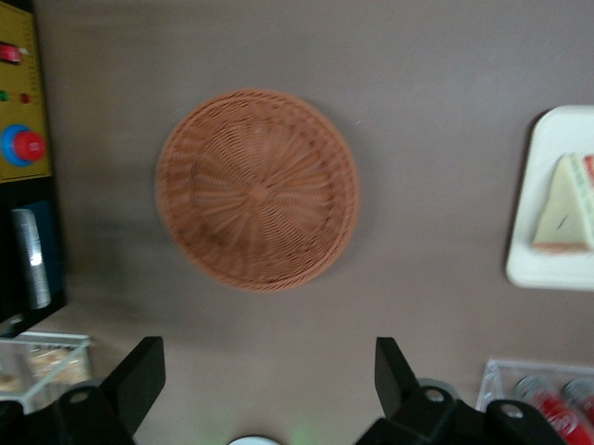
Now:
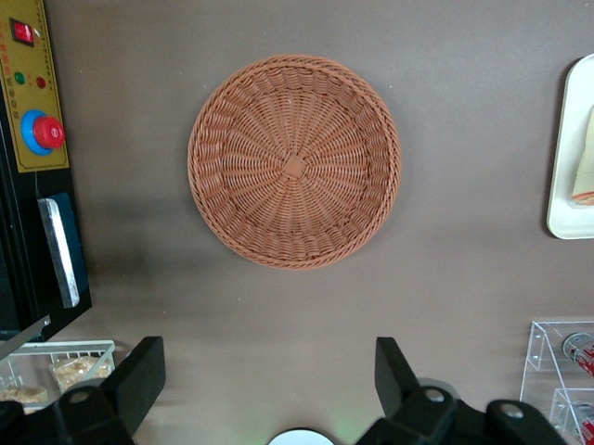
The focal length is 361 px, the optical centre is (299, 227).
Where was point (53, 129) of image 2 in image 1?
[33, 143]
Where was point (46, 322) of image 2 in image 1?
[17, 319]
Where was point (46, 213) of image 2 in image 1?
[19, 222]
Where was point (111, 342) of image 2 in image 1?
[87, 337]
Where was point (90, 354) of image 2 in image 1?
[65, 347]
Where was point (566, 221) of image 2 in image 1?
[527, 267]
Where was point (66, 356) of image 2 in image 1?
[42, 347]
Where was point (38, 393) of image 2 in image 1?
[14, 380]
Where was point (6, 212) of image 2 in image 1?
out of view
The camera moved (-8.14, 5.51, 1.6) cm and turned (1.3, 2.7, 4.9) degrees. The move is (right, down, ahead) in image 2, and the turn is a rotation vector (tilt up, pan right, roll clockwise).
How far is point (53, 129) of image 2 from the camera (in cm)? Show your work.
Same point in image 1: (33, 143)
Lens distortion: small
With the camera's turn undone = (33, 143) rotated by (-1.3, -2.7, -4.9) degrees = (1, 173)
Parallax in x = 1 - 53 = -52 px
Pixels from centre = 1 - 299 = -298 px
Depth = (focal length · move right - pixels from centre · move ahead) / parallax = (361 · (-8.14) - (-298) · 1.6) / (-52) = (-2938.54 - (-476.8)) / (-52) = -2461.74 / (-52) = 47.3 cm
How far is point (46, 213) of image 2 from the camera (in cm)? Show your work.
Same point in image 1: (19, 222)
Lens distortion: small
With the camera's turn undone = (19, 222) rotated by (-1.3, -2.7, -4.9) degrees = (-9, 256)
Parallax in x = -9 - 46 = -55 px
Pixels from centre = -9 - 299 = -308 px
Depth = (focal length · move right - pixels from centre · move ahead) / parallax = (361 · (-8.14) - (-308) · 1.6) / (-55) = (-2938.54 - (-492.8)) / (-55) = -2445.74 / (-55) = 44.5 cm
